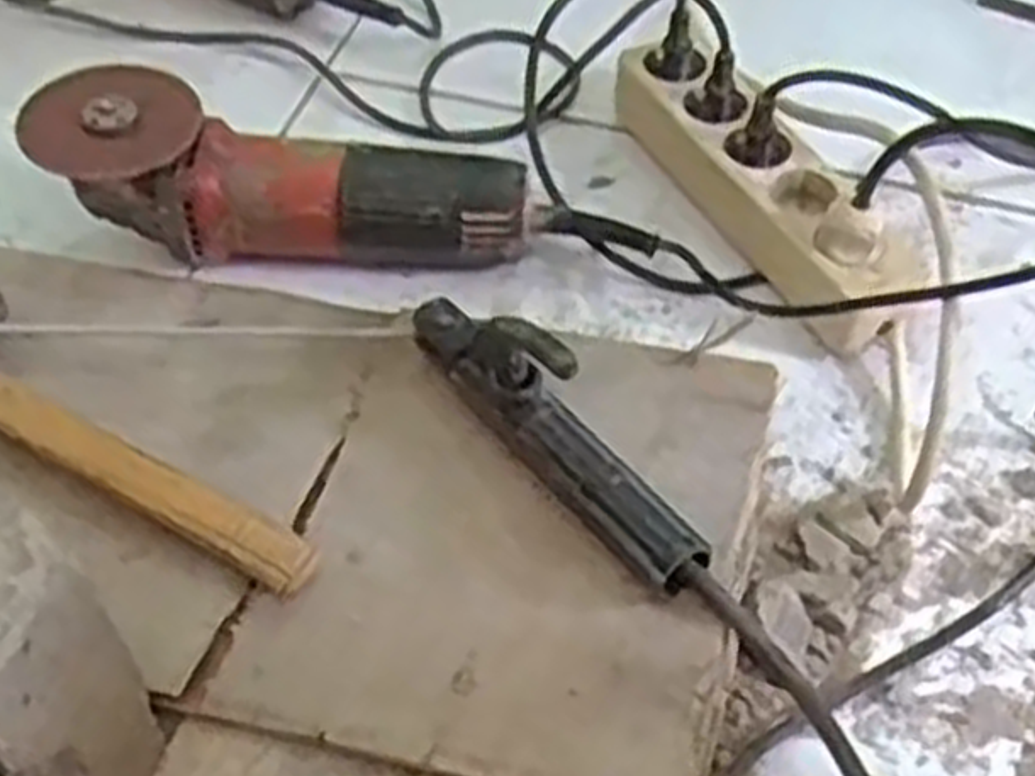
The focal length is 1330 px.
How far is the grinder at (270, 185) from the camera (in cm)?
73.0
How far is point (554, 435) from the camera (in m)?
0.591
